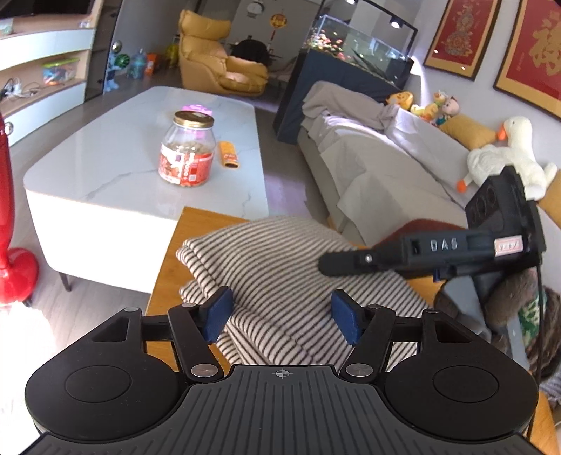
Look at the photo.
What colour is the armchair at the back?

The armchair is tan.

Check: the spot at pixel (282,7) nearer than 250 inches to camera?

yep

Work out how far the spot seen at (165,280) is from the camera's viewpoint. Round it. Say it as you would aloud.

eight inches

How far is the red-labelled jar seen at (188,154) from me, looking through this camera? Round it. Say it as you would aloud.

nineteen inches

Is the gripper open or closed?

The gripper is open, with its two fingers apart.

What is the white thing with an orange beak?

It is a plush toy that looks like a duck or goose.

